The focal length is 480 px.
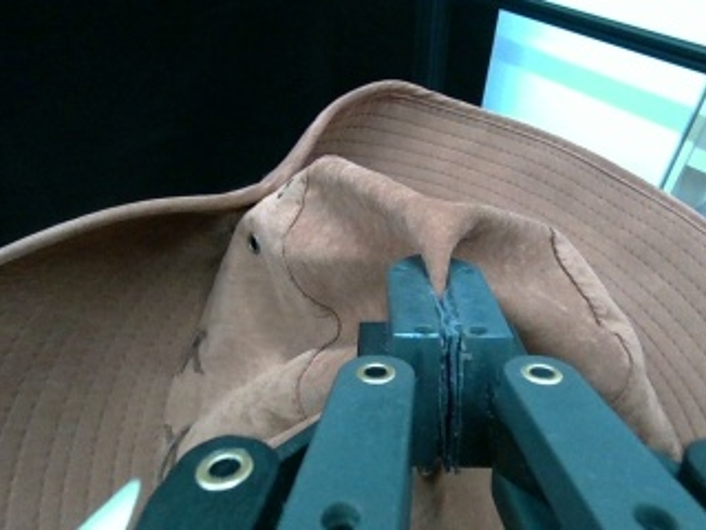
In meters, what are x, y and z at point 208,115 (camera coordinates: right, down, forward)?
(-0.390, -0.405, 1.333)

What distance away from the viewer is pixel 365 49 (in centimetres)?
141.8

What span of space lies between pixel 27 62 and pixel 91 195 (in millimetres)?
345

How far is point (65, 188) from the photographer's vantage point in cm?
122.6

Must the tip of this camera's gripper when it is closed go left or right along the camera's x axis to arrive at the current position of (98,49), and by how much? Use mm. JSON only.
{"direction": "left", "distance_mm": 571}

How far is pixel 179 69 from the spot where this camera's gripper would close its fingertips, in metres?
1.279

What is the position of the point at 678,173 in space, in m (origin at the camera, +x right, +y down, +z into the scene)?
(0.934, -0.263, 1.304)

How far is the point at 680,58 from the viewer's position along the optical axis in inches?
36.13

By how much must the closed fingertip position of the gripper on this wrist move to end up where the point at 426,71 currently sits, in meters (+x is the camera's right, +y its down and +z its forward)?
(0.212, -0.600, 1.348)

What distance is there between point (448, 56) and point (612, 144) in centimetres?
56.5

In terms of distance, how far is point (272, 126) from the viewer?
1.465 metres

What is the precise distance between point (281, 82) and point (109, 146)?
1.592ft

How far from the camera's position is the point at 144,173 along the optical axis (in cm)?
133.0

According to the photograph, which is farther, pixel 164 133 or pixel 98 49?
pixel 164 133

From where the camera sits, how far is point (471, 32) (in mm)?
1383

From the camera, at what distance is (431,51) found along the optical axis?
141.9cm

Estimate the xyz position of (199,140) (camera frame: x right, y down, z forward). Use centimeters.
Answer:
(-42.2, -34.5, 136.0)

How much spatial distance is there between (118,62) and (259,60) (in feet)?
1.147

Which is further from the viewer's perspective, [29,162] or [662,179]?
[662,179]

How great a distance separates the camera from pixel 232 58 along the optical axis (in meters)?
1.266

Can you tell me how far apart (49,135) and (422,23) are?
1.023 meters

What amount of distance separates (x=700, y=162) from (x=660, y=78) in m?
0.261

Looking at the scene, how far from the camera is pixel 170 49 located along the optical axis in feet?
3.835
